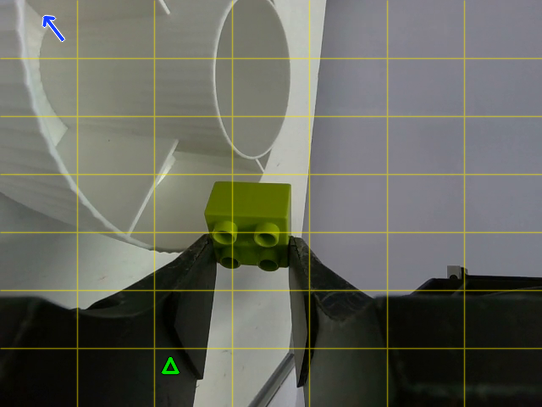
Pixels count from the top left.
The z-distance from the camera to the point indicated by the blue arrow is 0.139m.
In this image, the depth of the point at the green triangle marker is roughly 0.077m.
